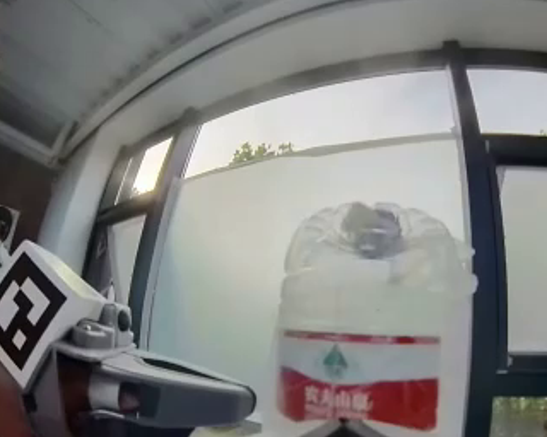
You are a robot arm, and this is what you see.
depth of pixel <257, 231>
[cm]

approximately 121.0 cm

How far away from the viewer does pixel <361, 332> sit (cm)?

approximately 21.0 cm

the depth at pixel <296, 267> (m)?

approximately 0.315 m

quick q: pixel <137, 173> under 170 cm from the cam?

no

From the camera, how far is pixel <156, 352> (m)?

approximately 1.311 m

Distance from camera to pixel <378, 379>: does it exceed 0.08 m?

yes

